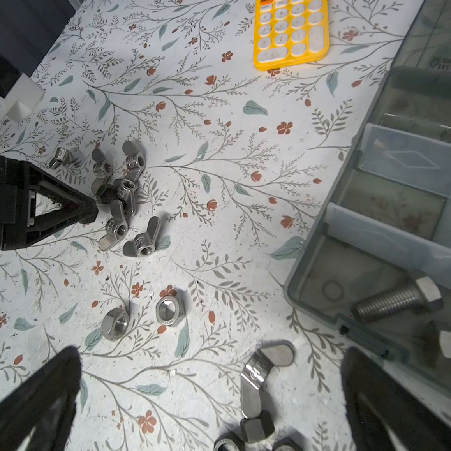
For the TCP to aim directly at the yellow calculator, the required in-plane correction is 9.9 centimetres to the right and 11.6 centimetres up.
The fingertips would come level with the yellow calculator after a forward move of 29.9 centimetres.
